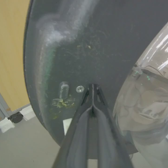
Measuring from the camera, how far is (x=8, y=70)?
1.965 feet

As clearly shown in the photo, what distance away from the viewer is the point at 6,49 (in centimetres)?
54.6

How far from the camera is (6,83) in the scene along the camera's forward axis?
62.4 cm

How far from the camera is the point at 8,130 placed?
683 millimetres

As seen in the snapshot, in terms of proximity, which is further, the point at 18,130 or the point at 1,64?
the point at 18,130

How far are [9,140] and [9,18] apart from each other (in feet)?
1.986

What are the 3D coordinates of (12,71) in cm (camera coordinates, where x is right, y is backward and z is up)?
(-36.7, -61.5, 6.2)

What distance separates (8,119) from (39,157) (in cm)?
35.7

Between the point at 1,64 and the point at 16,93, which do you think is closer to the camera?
the point at 1,64

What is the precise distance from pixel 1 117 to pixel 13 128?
0.094 meters

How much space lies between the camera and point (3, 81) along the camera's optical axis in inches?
23.92

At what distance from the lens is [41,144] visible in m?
0.603

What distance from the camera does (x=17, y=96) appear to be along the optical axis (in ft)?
2.276

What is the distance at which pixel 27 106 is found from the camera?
0.769 m

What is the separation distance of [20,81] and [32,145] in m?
0.346

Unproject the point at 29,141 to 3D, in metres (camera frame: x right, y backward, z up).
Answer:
(-0.284, -0.624, -0.301)
